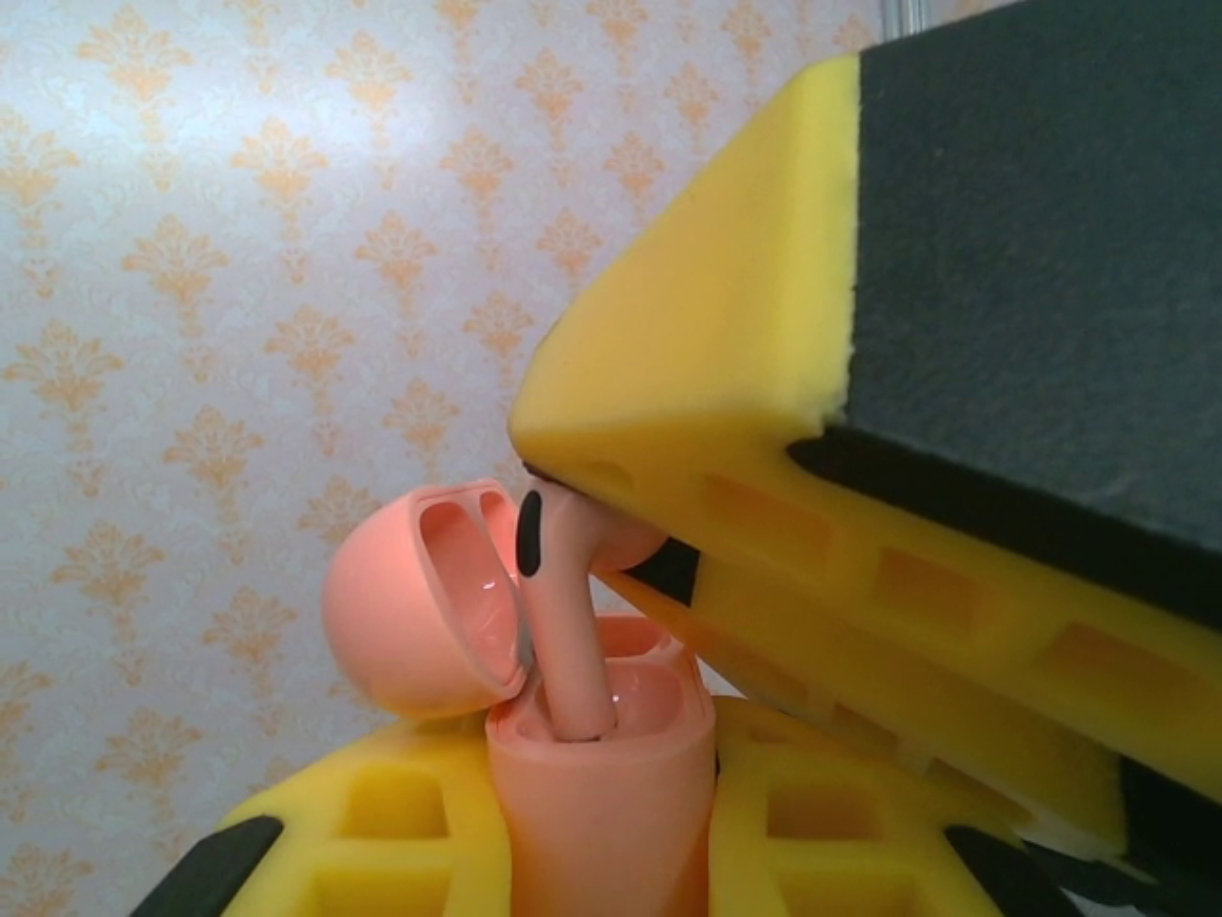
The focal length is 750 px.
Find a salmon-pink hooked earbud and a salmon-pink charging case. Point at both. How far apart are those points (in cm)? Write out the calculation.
Salmon-pink hooked earbud: at (569, 535), depth: about 6.9 cm
Salmon-pink charging case: at (422, 616), depth: about 5.9 cm
Gap across the image: about 1.2 cm
Depth gap = 6.9 - 5.9 = 1.0 cm
Distance = sqrt(gap across the image^2 + depth gap^2) = sqrt(1.2^2 + 1.0^2) = 1.6 cm
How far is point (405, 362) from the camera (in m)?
0.555
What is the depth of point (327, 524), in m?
0.534
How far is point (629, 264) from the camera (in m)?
0.066
